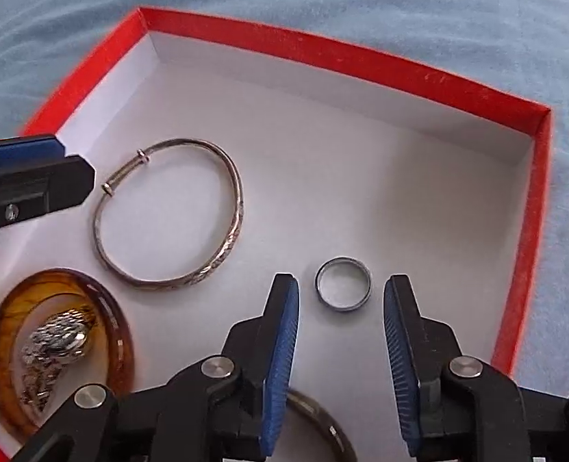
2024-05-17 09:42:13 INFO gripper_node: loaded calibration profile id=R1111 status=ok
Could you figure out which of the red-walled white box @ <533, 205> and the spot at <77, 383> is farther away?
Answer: From the camera's viewpoint, the farther of the red-walled white box @ <533, 205> and the spot at <77, 383> is the spot at <77, 383>.
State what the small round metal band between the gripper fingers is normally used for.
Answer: It is normally worn on a finger as jewelry.
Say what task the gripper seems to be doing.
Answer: It seems to be about to pick up a small ring from among the jewelry in a box.
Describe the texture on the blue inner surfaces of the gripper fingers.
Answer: fine parallel ridges
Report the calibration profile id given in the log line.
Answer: R1111
